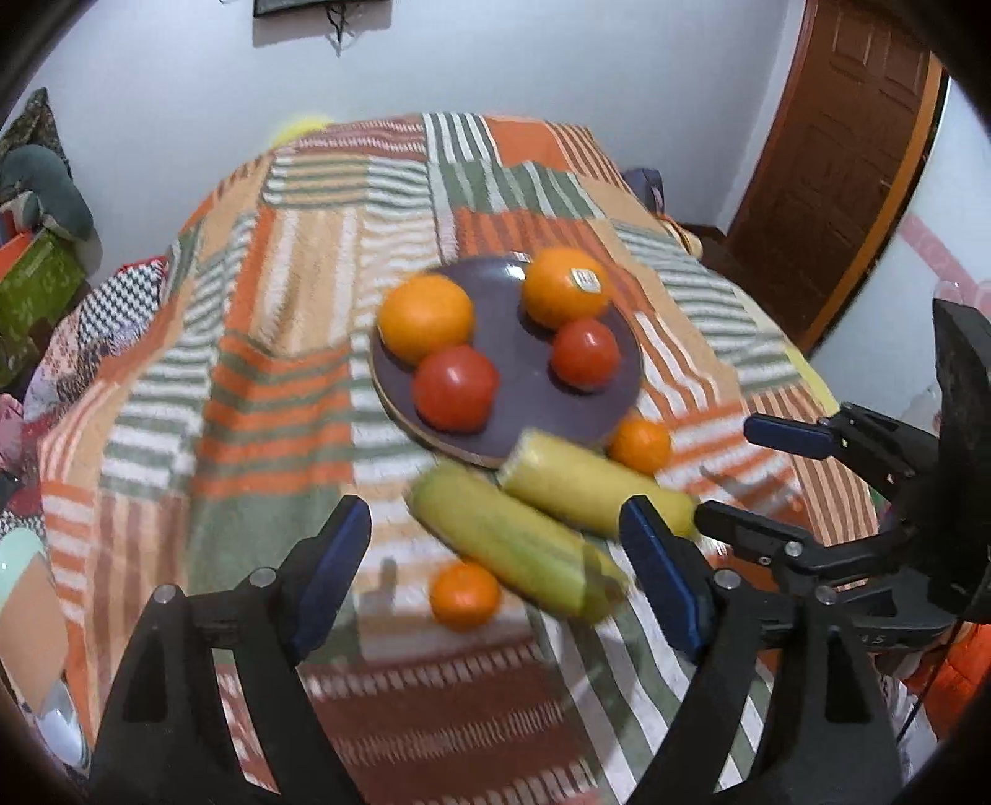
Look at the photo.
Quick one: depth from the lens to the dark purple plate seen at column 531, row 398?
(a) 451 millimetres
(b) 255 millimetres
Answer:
b
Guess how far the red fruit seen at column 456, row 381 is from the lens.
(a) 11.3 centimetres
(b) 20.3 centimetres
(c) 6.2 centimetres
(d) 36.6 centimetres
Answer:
b
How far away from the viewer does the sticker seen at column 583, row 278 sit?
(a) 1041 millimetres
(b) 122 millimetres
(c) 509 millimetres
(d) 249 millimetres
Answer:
d
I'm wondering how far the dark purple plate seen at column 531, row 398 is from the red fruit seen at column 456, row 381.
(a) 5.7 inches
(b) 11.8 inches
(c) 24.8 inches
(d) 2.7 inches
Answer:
d
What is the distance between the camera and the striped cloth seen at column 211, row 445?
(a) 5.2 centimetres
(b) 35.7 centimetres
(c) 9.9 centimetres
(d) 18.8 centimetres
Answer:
d
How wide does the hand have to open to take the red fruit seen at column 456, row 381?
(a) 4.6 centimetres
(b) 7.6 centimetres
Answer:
a
